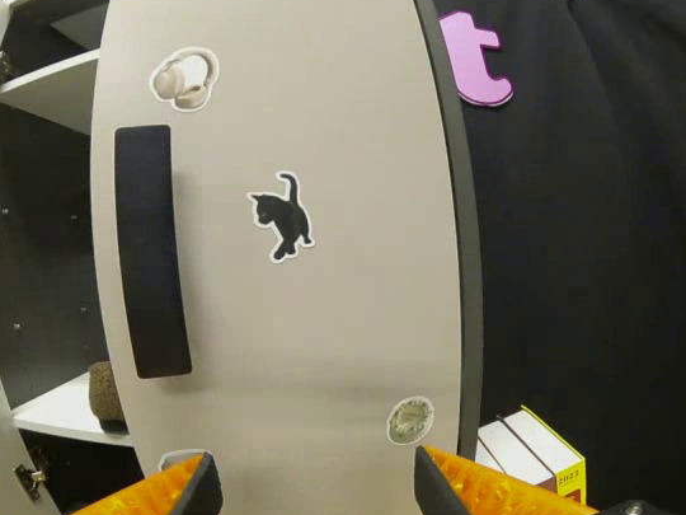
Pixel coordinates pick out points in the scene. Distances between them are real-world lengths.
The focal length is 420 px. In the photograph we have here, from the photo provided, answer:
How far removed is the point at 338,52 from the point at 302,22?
44 millimetres

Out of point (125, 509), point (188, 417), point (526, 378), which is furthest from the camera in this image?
point (526, 378)

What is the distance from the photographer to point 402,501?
0.32 m

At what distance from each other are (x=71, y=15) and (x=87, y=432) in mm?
708

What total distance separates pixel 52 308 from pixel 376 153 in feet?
1.78

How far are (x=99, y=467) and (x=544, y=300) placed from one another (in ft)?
3.14

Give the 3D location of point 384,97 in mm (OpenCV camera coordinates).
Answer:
(36, -148, 309)

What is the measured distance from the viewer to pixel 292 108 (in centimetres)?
28.3

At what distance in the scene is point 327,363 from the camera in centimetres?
29.4

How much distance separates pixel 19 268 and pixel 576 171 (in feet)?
3.60

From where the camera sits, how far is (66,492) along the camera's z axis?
41.4 centimetres

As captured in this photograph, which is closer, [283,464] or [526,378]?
[283,464]

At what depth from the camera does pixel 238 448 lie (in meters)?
0.27

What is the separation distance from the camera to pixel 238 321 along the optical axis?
0.27 metres

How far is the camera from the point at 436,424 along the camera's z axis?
0.33 m

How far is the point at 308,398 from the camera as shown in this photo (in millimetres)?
290

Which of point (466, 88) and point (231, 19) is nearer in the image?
point (231, 19)

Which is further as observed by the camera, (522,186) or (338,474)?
(522,186)

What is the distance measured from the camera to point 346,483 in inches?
11.81

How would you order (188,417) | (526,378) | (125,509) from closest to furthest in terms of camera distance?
(125,509), (188,417), (526,378)

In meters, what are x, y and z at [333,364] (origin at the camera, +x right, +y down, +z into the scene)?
(-0.006, 0.091, 0.296)

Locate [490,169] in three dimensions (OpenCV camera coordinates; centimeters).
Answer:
(32.8, -21.8, 83.5)

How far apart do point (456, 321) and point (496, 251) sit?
0.55m
